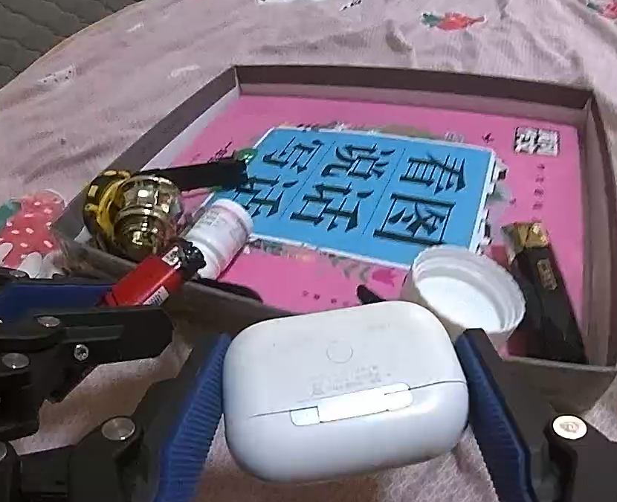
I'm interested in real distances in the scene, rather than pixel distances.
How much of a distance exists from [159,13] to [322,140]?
507mm

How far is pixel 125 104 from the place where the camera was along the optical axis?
0.426 metres

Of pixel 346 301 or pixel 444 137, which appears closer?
pixel 346 301

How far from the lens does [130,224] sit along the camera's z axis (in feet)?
0.788

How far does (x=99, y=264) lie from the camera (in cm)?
23.8

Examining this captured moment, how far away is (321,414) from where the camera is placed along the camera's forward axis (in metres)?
0.095

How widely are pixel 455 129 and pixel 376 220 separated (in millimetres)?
110

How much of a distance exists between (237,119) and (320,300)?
8.30 inches

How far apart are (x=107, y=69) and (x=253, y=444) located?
1.811ft

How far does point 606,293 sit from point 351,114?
0.237m

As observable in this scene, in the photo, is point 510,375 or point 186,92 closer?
point 510,375

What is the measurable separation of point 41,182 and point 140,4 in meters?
0.513

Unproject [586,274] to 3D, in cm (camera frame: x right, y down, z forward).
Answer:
(13.5, 1.3, 19.4)

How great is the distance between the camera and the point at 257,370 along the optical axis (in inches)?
4.12

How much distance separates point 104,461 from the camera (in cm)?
7.0

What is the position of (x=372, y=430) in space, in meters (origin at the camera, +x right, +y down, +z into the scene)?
(0.013, 0.039, 0.093)

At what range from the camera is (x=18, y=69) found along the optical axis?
619 mm

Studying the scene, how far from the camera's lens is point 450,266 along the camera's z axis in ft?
0.605

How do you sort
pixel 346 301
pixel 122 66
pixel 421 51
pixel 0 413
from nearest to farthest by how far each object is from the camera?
pixel 0 413 < pixel 346 301 < pixel 421 51 < pixel 122 66

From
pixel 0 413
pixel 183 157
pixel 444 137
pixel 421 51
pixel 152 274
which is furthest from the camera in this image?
pixel 421 51

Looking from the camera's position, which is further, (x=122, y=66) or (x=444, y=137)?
(x=122, y=66)

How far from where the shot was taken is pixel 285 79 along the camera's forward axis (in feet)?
1.229

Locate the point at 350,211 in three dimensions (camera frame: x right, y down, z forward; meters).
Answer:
(0.024, -0.023, 0.261)
